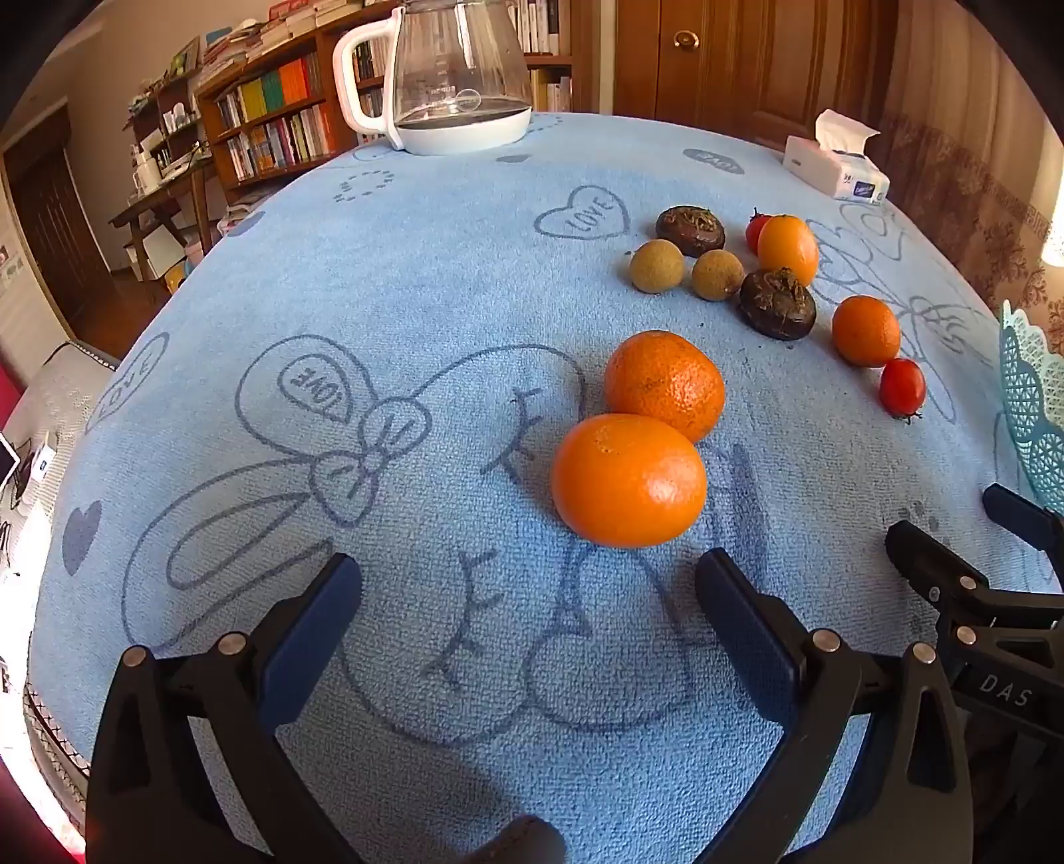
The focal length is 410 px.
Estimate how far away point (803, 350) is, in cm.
16.2
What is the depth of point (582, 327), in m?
0.17
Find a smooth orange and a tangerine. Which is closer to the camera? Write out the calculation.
Smooth orange: at (626, 475), depth ≈ 9.4 cm
Tangerine: at (785, 241), depth ≈ 16.7 cm
Compare the depths: 9.4 < 16.7
Closer to the camera: smooth orange
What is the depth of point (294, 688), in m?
0.06
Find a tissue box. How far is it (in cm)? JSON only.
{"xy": [818, 169], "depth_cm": 30.0}
